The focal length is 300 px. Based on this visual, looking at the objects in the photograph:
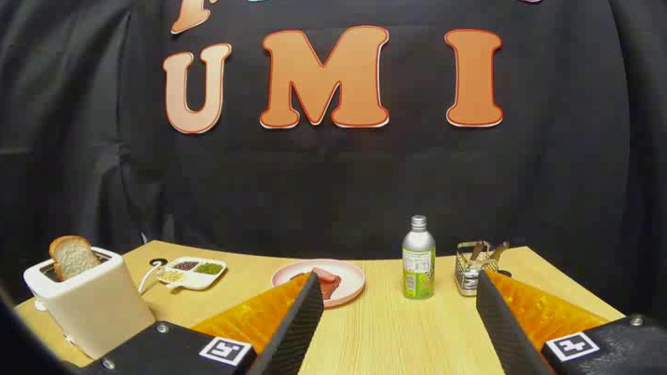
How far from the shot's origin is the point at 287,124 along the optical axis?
826 mm

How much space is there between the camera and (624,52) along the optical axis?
49.6cm

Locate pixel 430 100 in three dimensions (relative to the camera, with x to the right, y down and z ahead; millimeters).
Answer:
(247, -256, 729)

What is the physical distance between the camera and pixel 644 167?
19.98 inches

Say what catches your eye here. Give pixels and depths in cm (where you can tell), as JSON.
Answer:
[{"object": "tabletop", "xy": [391, 335], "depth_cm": 44.2}, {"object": "divided condiment dish", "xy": [194, 272], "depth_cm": 65.6}, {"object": "wire holder", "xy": [476, 265]}, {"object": "pink plate", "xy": [350, 283], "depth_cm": 63.3}, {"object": "toaster", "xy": [89, 302]}, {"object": "can", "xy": [418, 260], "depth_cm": 51.0}]

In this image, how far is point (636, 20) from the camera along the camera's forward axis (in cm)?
40.1

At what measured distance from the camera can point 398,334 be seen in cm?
44.3

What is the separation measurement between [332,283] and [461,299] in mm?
264

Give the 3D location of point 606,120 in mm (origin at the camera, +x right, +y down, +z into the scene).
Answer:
(742, -192, 570)

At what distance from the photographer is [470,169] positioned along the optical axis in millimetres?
743

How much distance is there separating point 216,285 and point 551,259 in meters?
0.90

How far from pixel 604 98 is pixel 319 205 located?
89.7cm

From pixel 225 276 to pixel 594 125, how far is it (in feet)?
3.51

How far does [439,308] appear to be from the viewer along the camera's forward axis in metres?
0.50

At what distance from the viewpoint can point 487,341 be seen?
1.220ft

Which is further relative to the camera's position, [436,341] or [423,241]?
[423,241]

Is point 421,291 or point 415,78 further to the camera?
point 415,78
